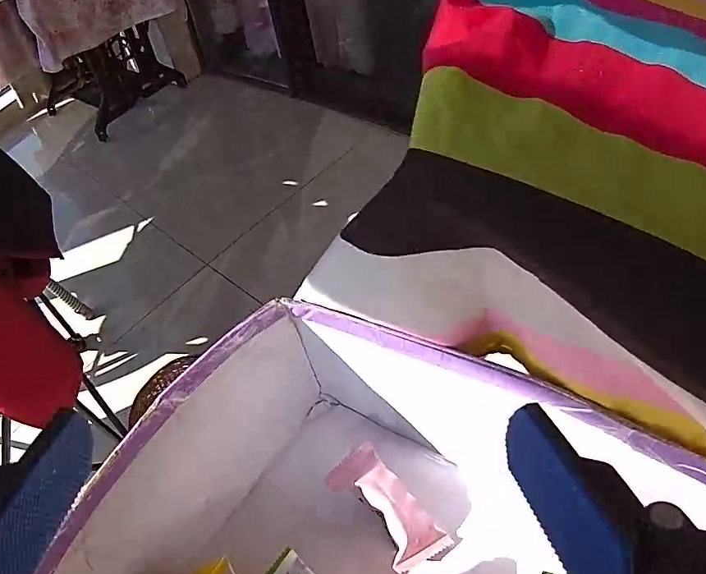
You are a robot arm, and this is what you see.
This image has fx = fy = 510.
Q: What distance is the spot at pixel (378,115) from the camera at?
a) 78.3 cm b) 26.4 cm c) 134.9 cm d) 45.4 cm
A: c)
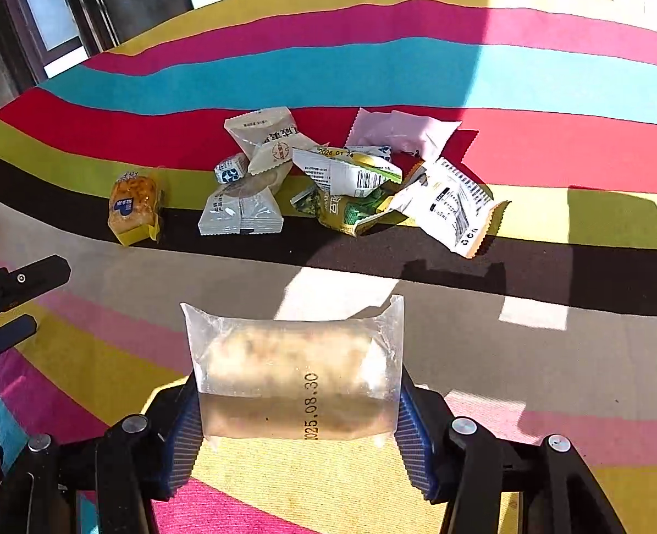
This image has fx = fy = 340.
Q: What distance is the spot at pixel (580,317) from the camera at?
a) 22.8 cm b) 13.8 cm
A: b)
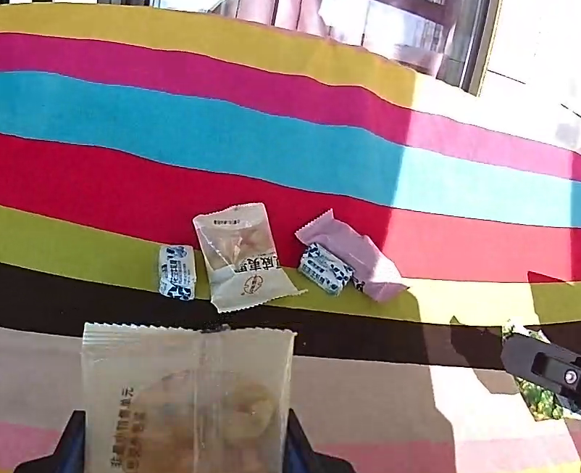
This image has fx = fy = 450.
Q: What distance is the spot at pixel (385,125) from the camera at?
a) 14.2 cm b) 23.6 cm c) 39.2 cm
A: c)
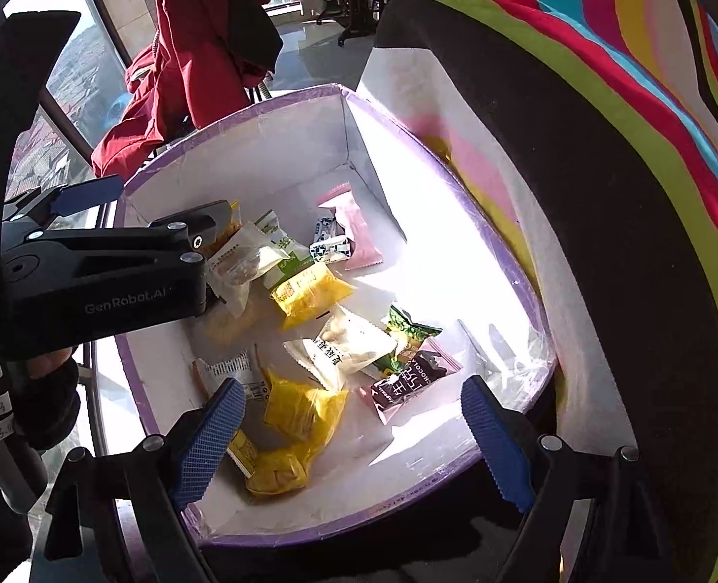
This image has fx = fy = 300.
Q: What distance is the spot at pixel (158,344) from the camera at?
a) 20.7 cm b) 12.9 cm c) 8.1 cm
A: a)
